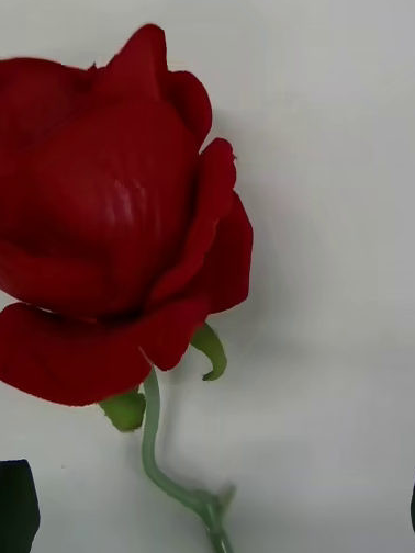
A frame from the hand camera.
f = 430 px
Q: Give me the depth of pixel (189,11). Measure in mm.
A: Approximately 133 mm
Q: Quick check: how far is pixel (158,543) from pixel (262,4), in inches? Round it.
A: Approximately 7 in
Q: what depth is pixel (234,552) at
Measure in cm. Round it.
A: Approximately 15 cm
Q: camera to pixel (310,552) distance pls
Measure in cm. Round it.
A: Approximately 15 cm
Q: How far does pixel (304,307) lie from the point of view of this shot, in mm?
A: Approximately 142 mm
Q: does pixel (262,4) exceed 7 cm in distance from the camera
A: Yes
